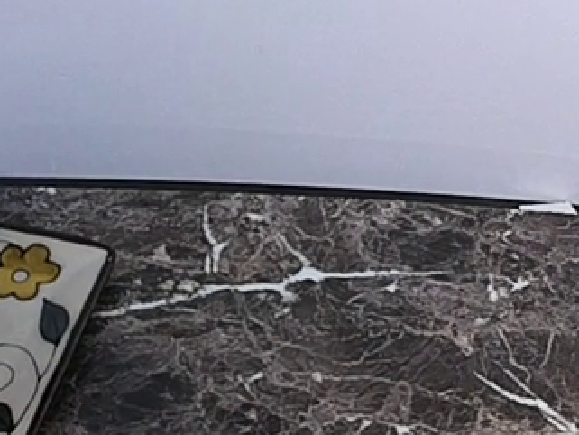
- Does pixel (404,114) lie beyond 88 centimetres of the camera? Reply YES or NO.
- NO
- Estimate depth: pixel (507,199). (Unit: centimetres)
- The z-distance from the camera to pixel (507,199) is 54.3 centimetres.
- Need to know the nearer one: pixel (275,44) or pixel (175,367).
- In the comparison between pixel (275,44) and pixel (175,367), the closer to the camera is pixel (175,367).
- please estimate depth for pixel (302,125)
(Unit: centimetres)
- In this image, the depth of pixel (302,125) is roughly 49.0 centimetres.
